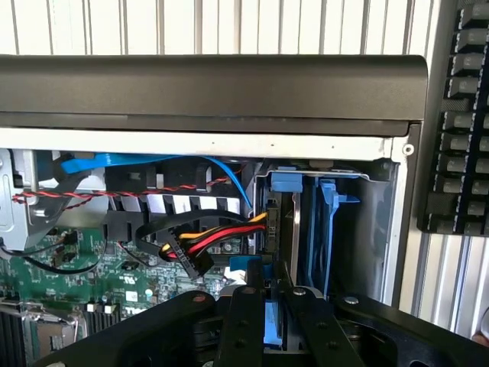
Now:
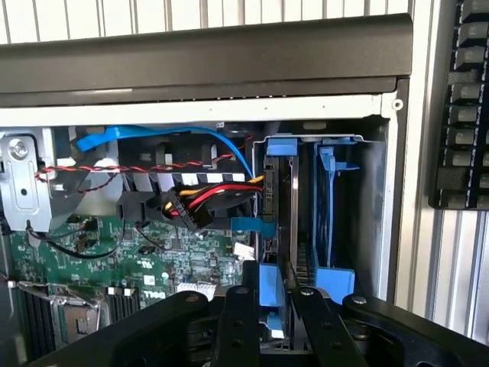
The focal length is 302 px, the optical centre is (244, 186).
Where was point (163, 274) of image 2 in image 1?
[146, 291]
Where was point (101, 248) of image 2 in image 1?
[80, 262]
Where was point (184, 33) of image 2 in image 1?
[187, 58]
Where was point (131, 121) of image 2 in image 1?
[124, 150]
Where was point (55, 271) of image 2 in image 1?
[28, 284]
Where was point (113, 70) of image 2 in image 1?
[106, 94]
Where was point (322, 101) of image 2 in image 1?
[332, 141]
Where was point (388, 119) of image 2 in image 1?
[398, 163]
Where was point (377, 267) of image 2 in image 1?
hidden
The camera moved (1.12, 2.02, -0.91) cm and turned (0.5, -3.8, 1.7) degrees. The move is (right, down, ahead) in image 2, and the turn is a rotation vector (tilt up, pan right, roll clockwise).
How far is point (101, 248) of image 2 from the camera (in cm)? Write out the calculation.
Same point in image 1: (80, 262)
Lens distortion: small
Without the rotation = (80, 262) rotated by (-0.5, 3.8, -1.7) degrees = (107, 267)
Parallax in y = 267 - 248 = 19 px
Pixels from centre = 267 - 186 = 81 px
Depth = (focal length · move down - pixels from centre · move ahead) / parallax = (302 · 2.02 - 81 · (-0.91)) / 19 = (610.04 - (-73.71)) / 19 = 683.75 / 19 = 36.0 cm
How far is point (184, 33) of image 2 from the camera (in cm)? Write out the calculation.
Same point in image 1: (187, 58)
Lens distortion: small
Without the rotation = (187, 58) rotated by (-0.5, 3.8, -1.7) degrees = (204, 64)
Parallax in y = 64 - 33 = 31 px
Pixels from centre = 64 - 186 = -122 px
Depth = (focal length · move down - pixels from centre · move ahead) / parallax = (302 · 2.02 - (-122) · (-0.91)) / 31 = (610.04 - 111.02) / 31 = 499.02 / 31 = 16.1 cm
